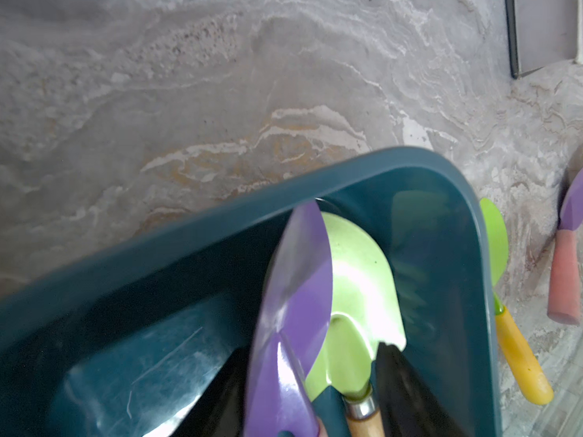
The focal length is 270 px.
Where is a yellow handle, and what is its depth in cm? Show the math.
Position in the image: (523, 362)
Endpoints: (497, 314), (544, 404)
Size in pixels = √((544 − 497)² + (404 − 314)²) = 102 px
True size ≈ 9.7 cm
Depth = focal length × true size ÷ size in pixels = 270 × 9.7 ÷ 102 = 25.7 cm
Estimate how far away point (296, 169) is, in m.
0.131
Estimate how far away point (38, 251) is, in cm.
8.6
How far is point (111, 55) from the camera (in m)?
0.091
